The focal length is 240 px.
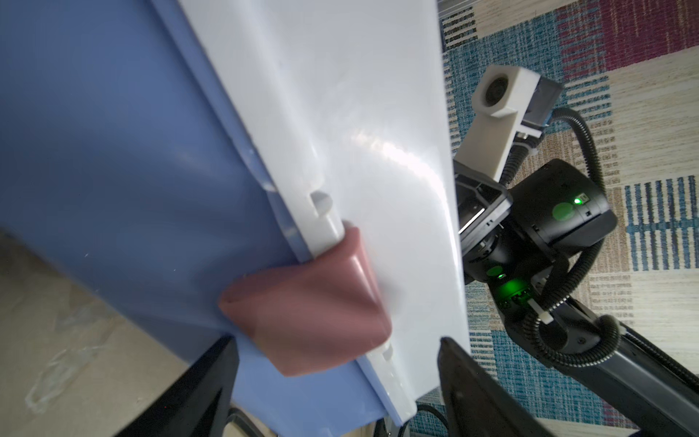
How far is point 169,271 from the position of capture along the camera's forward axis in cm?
7.6

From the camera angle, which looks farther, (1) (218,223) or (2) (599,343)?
(2) (599,343)

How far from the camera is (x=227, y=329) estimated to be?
90 millimetres

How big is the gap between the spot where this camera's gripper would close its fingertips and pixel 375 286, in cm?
3.4

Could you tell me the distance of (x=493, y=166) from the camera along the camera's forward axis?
0.187 meters

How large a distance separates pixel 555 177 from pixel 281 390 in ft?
0.836

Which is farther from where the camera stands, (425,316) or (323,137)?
(425,316)

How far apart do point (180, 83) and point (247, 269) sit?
51mm

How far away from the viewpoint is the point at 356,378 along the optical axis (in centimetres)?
11.1

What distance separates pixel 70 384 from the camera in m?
0.112

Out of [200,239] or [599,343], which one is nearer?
[200,239]

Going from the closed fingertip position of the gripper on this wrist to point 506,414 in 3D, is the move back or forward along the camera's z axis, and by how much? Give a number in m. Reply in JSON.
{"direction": "back", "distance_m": 0.036}

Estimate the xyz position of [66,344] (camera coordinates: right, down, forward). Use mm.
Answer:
(-123, 58, 112)

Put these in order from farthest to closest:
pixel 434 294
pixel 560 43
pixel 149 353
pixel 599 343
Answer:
pixel 560 43 → pixel 599 343 → pixel 149 353 → pixel 434 294

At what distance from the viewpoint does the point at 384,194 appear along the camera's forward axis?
75mm

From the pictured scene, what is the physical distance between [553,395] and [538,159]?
0.511 m

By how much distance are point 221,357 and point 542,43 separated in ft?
2.296

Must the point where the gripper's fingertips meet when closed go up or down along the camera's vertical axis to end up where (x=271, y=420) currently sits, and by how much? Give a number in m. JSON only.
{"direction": "down", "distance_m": 0.042}

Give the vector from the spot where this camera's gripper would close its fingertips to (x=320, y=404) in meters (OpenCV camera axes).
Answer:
(-0.006, 0.035, 0.022)

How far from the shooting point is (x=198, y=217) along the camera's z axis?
0.069 m

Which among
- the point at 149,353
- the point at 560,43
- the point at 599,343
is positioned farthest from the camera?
the point at 560,43

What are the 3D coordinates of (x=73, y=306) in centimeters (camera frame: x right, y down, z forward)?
(-12.4, 4.2, 11.6)

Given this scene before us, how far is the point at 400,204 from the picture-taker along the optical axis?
0.258ft

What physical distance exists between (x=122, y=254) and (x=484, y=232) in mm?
194

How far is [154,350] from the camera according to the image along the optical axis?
0.477 feet

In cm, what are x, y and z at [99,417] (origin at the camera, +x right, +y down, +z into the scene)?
(-11.5, 9.4, 11.9)

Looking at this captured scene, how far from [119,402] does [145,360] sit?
0.062 ft
